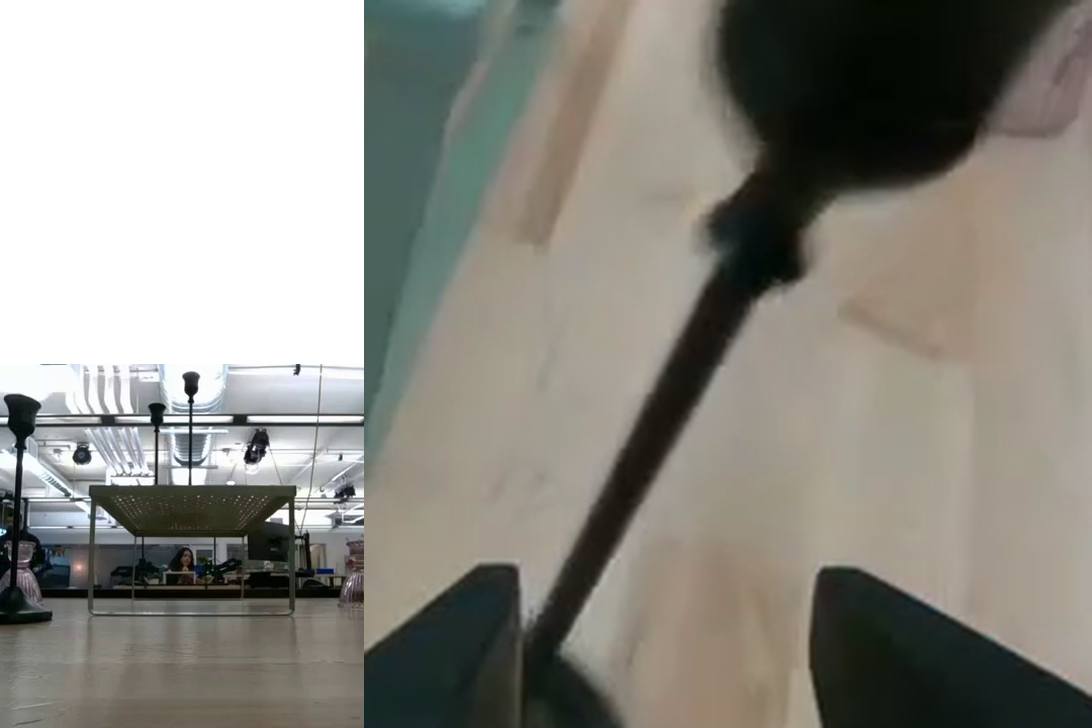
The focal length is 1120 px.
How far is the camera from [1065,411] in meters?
0.345

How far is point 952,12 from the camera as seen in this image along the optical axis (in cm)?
8.5

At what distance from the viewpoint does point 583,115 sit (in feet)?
1.151

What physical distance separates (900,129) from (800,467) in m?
0.211

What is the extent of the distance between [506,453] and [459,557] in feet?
0.102

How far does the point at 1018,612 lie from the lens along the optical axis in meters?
0.293

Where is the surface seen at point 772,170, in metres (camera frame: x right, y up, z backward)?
(0.003, 0.016, -0.096)

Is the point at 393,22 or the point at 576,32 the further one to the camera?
the point at 576,32

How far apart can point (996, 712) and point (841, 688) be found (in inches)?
0.94

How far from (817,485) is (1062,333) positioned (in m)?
0.115

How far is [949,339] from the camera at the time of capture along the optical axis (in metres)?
0.346

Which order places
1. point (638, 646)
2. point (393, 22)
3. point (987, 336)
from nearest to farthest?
1. point (393, 22)
2. point (638, 646)
3. point (987, 336)

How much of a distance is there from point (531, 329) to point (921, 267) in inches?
5.23

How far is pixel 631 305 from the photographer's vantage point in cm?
31.0

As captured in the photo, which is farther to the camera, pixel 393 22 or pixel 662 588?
pixel 662 588

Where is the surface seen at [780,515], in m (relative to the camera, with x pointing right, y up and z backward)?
(0.012, -0.038, -0.285)

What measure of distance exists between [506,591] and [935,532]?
0.218m

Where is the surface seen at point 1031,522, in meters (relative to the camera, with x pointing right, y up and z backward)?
(0.081, -0.043, -0.314)

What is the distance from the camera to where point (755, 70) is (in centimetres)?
9.3

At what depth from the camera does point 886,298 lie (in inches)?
13.72

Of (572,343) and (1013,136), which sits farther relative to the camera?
(1013,136)

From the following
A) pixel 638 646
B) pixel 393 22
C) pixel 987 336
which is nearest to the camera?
pixel 393 22

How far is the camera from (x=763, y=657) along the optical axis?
10.18 inches
